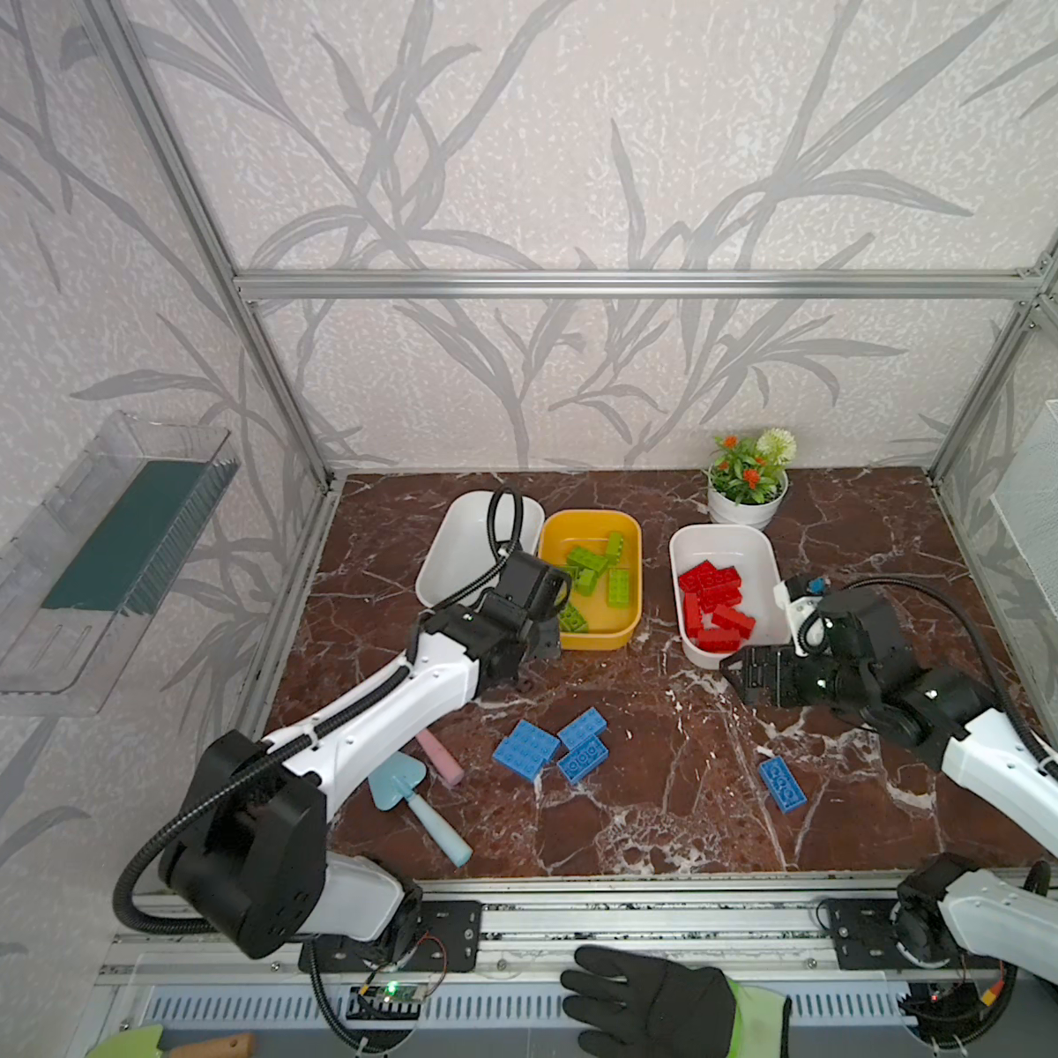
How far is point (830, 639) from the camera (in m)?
0.640
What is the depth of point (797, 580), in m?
0.726
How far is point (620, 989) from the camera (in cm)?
70.4
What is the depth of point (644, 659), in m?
0.986
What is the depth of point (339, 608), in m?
1.044
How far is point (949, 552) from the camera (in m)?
1.126
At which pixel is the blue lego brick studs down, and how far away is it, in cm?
(584, 757), 87.0 cm
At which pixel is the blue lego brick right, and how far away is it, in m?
(785, 789), 0.843 m
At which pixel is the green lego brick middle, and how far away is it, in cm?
(620, 594), 103.3 cm
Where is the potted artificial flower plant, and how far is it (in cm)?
(747, 480), 101.7 cm
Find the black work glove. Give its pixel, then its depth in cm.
(613, 997), 70.0 cm
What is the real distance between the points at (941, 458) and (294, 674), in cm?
118.4
